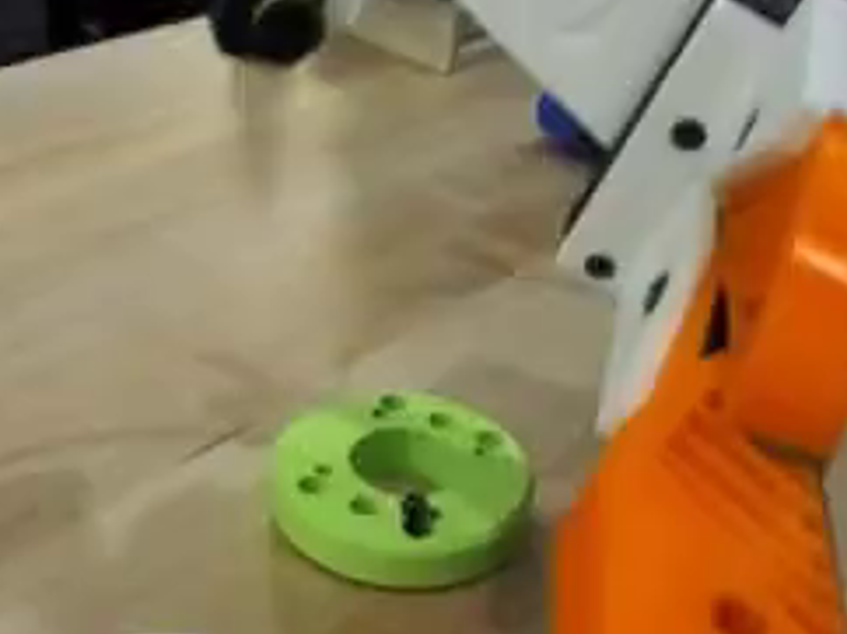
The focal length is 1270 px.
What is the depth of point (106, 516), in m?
0.417
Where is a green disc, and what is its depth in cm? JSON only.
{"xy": [397, 471], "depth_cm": 45.0}
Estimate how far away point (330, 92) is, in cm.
72.3
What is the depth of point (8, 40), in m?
2.397
